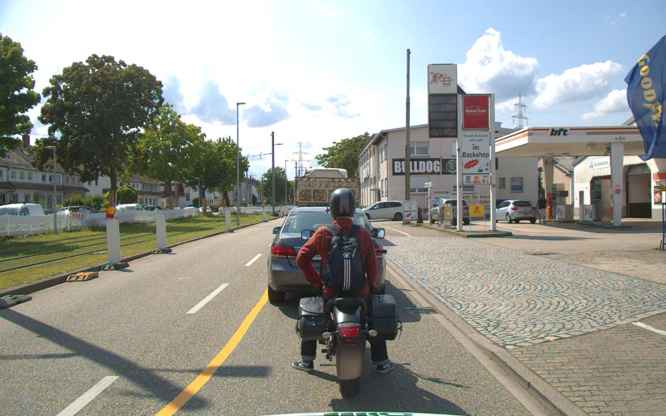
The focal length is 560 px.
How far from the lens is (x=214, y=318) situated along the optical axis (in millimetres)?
7614

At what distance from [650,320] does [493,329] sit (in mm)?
1971

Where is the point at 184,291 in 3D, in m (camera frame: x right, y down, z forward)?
(-2.79, 1.50, 10.15)

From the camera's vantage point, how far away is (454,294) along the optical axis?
946cm

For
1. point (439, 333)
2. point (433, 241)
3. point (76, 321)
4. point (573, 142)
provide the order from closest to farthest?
point (439, 333)
point (76, 321)
point (433, 241)
point (573, 142)

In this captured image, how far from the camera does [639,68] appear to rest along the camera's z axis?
1686cm

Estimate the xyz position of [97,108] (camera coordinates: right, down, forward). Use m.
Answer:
(-17.12, -6.52, 39.83)

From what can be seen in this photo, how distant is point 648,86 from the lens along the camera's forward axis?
663 inches

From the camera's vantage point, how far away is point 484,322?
7304 mm

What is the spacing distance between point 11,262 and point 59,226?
54.5 feet

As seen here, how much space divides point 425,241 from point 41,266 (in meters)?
13.0

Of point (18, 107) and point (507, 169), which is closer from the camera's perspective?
point (18, 107)

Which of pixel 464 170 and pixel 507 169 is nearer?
pixel 464 170

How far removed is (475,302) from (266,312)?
10.3 ft

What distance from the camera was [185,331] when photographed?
682 centimetres

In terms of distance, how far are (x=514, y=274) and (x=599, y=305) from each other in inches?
133

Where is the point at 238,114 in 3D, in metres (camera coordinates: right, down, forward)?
(-7.45, -6.40, 41.60)

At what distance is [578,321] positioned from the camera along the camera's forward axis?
7003 mm

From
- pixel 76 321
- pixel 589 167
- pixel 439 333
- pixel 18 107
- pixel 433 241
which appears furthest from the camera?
pixel 589 167

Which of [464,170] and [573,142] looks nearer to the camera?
[464,170]

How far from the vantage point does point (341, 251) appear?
4542 millimetres

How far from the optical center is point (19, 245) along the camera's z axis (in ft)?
78.8

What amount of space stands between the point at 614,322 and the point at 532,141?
2319 centimetres
